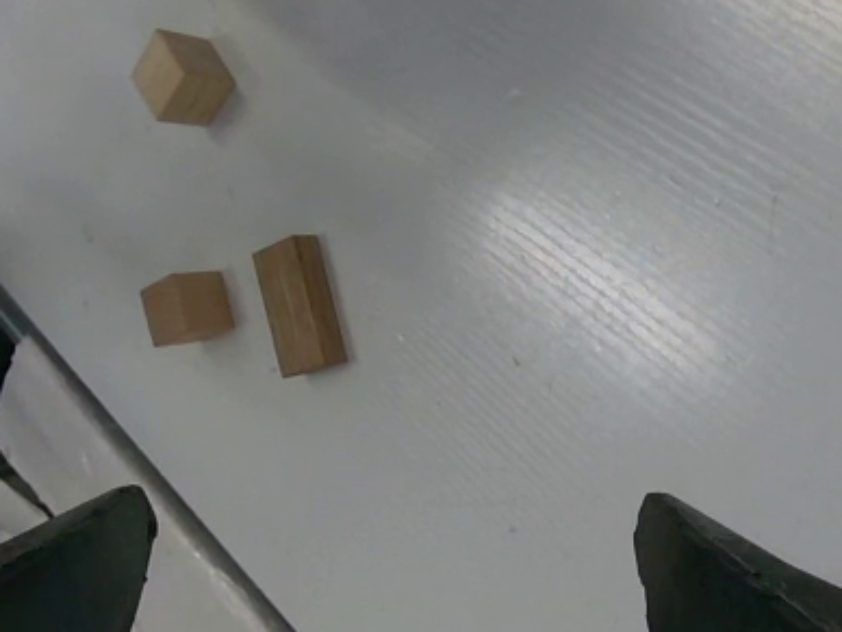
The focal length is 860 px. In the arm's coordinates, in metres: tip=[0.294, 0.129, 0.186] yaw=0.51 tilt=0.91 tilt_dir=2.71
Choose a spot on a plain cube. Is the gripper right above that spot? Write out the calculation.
Plain cube: at (183, 81)
Where the gripper would land: (724, 383)
Offset right in the picture: about -0.237 m
Offset up in the picture: about 0.118 m
Picture right, in the arm's axes = (cos(yaw), sin(yaw)) = (cos(0.51), sin(0.51)) = (0.873, 0.488)
Picture up, in the arm's axes = (-sin(yaw), cos(yaw)) = (-0.488, 0.873)
Move = offset right * picture right + offset up * picture up = -0.237 * (0.873, 0.488) + 0.118 * (-0.488, 0.873) = (-0.264, -0.013) m
Goal = tip + move = (0.294, 0.129) + (-0.264, -0.013) = (0.030, 0.116) m
Distance to move = sqrt((-0.264)^2 + (-0.013)^2) = 0.264 m
Lined up (within 0.02 m)? 0.264 >= 0.02, so no
